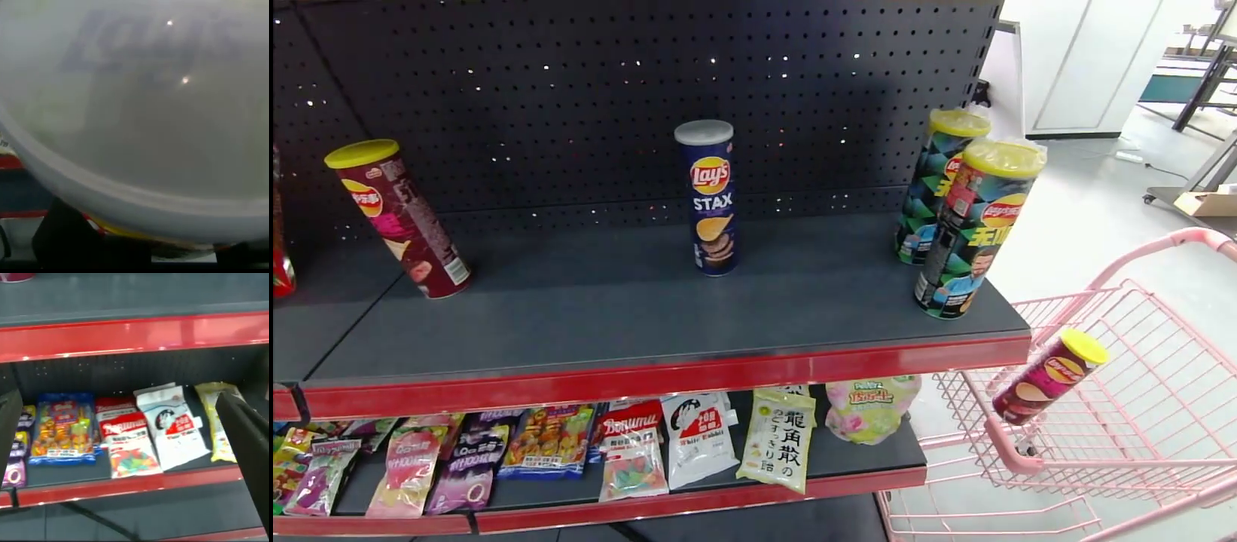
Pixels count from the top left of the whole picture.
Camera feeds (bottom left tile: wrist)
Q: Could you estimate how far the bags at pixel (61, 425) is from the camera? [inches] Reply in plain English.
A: The distance between the lens and the bags at pixel (61, 425) is 26.0 in.
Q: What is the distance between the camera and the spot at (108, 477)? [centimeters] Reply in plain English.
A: In this image, the depth of the spot at (108, 477) is roughly 60.3 cm.
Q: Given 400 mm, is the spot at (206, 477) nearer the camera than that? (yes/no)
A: No
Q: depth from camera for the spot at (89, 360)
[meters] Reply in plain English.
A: The z-distance from the camera to the spot at (89, 360) is 0.700 m.
